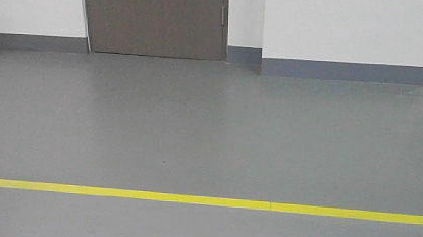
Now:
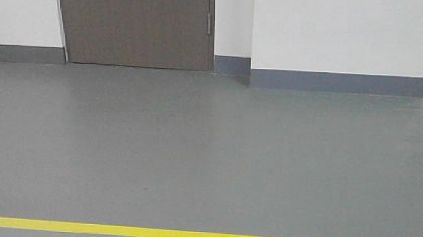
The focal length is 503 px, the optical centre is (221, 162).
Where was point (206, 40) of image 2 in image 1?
[220, 31]
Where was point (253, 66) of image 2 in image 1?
[264, 56]
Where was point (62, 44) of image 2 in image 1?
[86, 34]
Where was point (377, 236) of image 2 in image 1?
[374, 203]
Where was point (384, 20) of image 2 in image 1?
[389, 12]
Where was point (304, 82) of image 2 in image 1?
[312, 71]
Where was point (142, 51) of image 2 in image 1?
[160, 41]
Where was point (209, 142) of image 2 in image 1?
[222, 123]
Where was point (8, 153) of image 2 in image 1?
[39, 129]
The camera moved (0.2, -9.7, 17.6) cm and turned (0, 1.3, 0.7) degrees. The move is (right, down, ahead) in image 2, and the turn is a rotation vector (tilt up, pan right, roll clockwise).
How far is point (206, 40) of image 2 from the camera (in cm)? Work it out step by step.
Match in image 1: (220, 31)
Lens distortion: small
Corrected for the turn = (220, 31) rotated by (0, -1.3, -0.7) degrees = (207, 31)
Parallax in y = 31 - 40 = -9 px, too small to triangulate
Depth by eye: about 294.0 cm
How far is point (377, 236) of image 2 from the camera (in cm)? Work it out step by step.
Match in image 1: (374, 203)
Lens distortion: small
Corrected for the turn = (374, 203) rotated by (0, -1.3, -0.7) degrees = (362, 201)
Parallax in y = 201 - 236 = -35 px
Pixels from centre = 201 - 162 = 39 px
Depth = (focal length * move down - pixels from centre * move ahead) / parallax = (503 * (-9.7) - 39 * 17.6) / (-35) = (-4879.1 - 686.4) / (-35) = -5565.5 / (-35) = 159.0 cm
